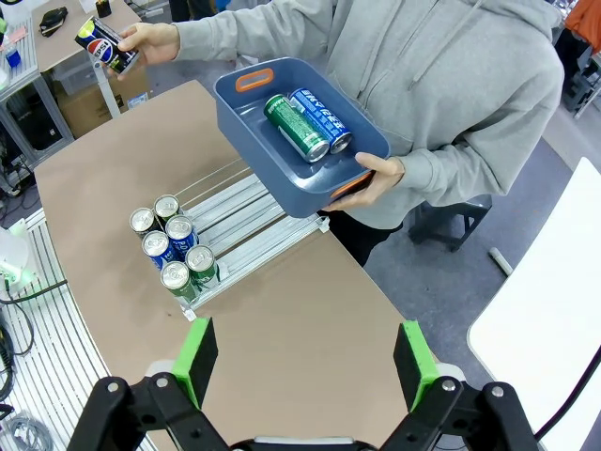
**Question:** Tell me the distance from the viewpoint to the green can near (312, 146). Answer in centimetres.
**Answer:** About 54.1 centimetres.

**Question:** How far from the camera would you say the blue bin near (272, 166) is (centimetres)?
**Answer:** About 49.3 centimetres.

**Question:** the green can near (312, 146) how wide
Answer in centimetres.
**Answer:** About 4.9 centimetres.

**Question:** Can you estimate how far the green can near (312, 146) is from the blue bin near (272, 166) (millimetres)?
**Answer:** About 89 millimetres.

